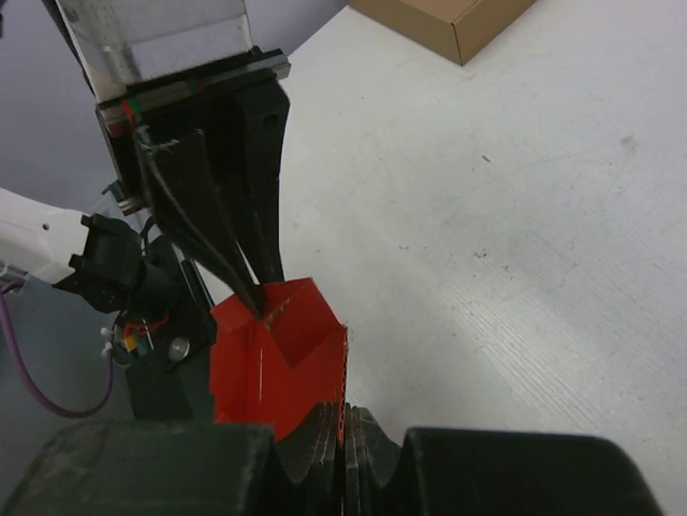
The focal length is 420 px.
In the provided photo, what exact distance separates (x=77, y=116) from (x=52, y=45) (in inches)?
3.94

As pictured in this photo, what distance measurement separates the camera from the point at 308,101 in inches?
23.73

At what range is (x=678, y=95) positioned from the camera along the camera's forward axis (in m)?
0.390

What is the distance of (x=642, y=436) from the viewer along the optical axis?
29.7cm

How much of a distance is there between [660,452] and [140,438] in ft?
1.211

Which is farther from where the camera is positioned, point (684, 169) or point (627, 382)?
point (684, 169)

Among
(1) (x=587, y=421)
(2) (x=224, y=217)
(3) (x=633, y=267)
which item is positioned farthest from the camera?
(3) (x=633, y=267)

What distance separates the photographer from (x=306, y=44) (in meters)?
0.665

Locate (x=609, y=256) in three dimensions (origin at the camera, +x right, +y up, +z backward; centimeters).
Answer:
(22.8, 0.0, -35.7)

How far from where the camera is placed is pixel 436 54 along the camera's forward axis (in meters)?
0.539

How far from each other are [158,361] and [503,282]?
1.311 feet

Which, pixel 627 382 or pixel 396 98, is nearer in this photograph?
pixel 627 382

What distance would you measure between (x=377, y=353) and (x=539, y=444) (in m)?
0.376

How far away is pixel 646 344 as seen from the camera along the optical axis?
0.319 m

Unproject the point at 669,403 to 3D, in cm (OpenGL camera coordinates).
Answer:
(23.5, -10.5, -29.9)

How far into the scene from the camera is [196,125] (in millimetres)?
157

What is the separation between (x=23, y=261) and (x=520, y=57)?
22.06 inches

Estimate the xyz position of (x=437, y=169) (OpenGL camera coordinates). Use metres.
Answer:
(0.106, 0.096, -0.464)

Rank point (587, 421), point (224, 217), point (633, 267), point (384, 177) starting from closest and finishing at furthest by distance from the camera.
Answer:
point (224, 217)
point (587, 421)
point (633, 267)
point (384, 177)

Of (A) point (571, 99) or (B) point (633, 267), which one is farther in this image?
(A) point (571, 99)

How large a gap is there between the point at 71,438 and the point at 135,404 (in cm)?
53.2

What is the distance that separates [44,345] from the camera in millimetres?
578

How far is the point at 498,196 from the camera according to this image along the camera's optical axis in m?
0.421
